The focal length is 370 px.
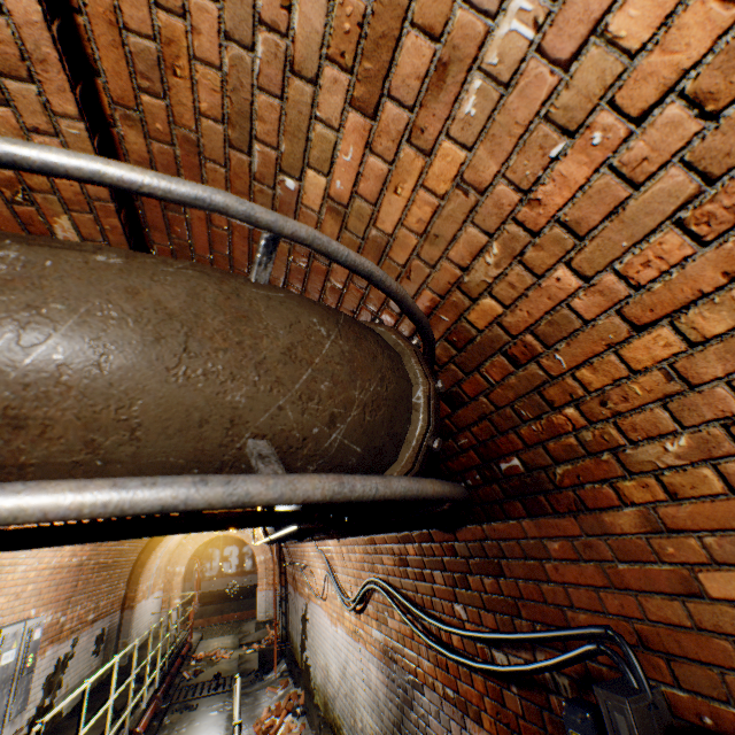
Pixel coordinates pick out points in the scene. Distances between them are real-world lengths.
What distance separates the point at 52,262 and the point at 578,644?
2.09 metres

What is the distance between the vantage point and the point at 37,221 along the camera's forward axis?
4.72 feet

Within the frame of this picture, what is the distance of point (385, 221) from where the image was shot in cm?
126

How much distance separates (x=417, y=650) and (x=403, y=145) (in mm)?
3502

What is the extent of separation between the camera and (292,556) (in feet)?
32.8

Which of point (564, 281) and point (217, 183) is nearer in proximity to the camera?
point (564, 281)

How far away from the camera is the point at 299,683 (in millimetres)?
8438

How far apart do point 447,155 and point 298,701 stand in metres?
10.3

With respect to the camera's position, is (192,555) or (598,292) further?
(192,555)

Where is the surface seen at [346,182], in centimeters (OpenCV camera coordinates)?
(-7, -62, 122)

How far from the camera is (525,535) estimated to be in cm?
167

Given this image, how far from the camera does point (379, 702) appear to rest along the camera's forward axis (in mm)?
3824

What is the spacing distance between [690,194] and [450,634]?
2.74m

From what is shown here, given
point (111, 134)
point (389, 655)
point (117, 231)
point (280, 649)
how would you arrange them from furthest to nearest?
point (280, 649), point (389, 655), point (117, 231), point (111, 134)

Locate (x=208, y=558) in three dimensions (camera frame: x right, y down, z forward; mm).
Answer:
(-12552, 15089, 29000)

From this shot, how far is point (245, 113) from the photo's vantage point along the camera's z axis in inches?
45.3

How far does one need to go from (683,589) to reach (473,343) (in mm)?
983

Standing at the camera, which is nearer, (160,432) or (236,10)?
(160,432)

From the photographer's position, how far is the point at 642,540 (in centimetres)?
119

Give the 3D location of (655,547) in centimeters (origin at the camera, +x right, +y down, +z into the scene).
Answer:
(91, 57, 116)

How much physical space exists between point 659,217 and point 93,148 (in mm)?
1651

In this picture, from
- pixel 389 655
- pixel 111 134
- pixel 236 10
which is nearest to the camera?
pixel 236 10

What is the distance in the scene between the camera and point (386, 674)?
363 cm
